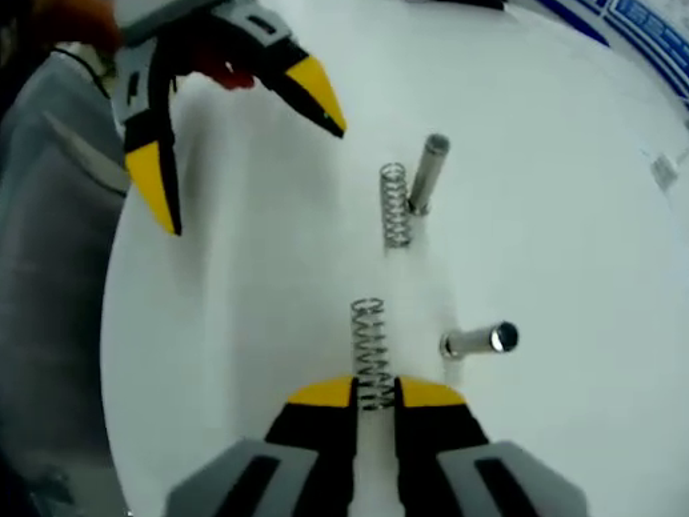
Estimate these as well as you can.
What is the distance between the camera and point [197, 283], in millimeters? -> 158 millimeters
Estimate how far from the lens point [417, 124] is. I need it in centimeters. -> 19.5 centimeters
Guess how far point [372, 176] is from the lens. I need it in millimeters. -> 178 millimeters
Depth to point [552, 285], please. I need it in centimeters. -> 14.6 centimeters
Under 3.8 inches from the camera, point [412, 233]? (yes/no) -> no
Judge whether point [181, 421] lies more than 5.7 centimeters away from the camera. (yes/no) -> yes
